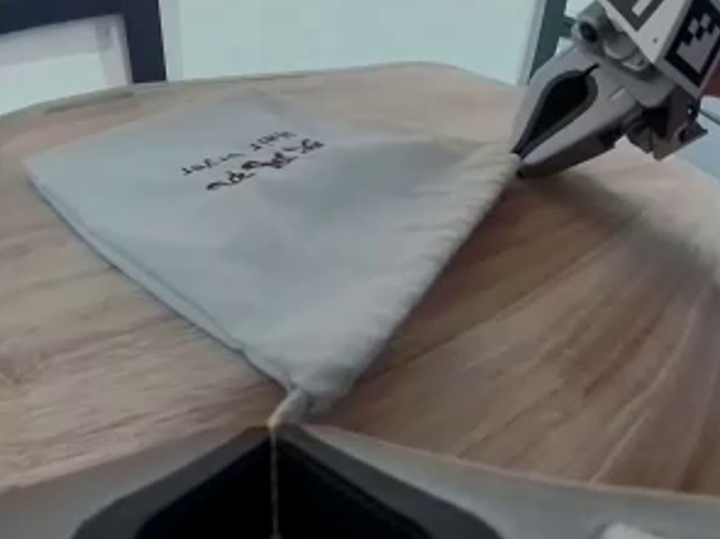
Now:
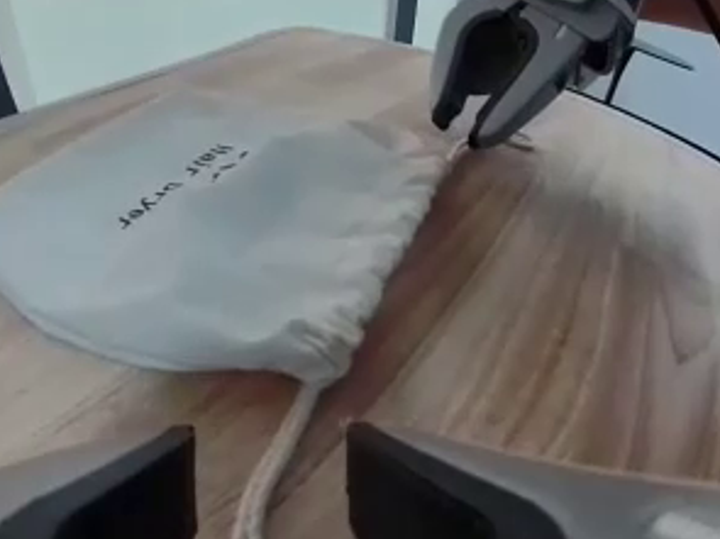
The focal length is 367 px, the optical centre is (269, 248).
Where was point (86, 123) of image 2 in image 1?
[208, 90]
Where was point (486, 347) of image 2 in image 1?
[550, 330]
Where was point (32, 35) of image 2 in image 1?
[180, 24]
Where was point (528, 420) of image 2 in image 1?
[584, 413]
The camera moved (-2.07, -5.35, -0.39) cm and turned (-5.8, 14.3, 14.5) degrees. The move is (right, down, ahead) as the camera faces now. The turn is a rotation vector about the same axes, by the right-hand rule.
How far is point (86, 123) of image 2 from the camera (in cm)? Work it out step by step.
Match in image 1: (208, 90)
Lens distortion: too large to triangulate
Estimated depth ≈ 35.6 cm
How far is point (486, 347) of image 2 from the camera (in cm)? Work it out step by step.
Match in image 1: (550, 330)
Lens distortion: too large to triangulate
Estimated depth ≈ 15.8 cm
